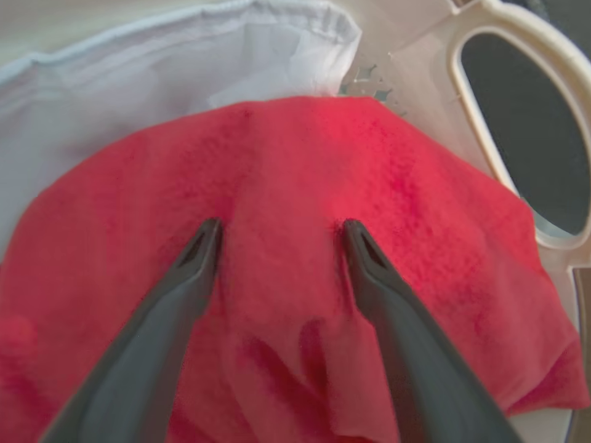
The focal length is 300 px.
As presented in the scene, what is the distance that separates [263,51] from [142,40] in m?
0.047

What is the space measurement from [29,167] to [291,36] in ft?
0.339

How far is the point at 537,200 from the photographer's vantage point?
12.41 inches

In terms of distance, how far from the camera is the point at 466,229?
4.57 inches

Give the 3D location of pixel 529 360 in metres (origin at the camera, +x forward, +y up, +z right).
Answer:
(0.114, -0.051, 0.086)

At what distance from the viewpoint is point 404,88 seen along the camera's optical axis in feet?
0.424

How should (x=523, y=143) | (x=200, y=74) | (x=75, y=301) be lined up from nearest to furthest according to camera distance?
(x=75, y=301)
(x=200, y=74)
(x=523, y=143)

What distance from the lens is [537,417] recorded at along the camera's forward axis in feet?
0.433

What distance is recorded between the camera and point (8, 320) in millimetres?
87

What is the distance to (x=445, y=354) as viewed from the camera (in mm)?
64

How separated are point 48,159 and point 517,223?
0.579 feet

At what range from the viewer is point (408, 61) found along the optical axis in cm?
12.1

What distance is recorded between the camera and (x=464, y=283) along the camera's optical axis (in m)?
0.112

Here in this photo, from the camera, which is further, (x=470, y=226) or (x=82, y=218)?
(x=470, y=226)

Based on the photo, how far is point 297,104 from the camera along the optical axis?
10.9 centimetres

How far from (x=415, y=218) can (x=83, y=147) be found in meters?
0.122

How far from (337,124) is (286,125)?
2.0 centimetres

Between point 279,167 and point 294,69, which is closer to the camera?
point 279,167

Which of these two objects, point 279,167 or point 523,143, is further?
point 523,143

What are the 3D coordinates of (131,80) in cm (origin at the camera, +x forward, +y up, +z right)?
(9.3, 4.7, -5.4)

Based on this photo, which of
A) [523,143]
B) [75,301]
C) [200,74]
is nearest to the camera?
[75,301]

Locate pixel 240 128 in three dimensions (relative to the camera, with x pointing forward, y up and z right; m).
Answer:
(0.102, 0.032, -0.019)
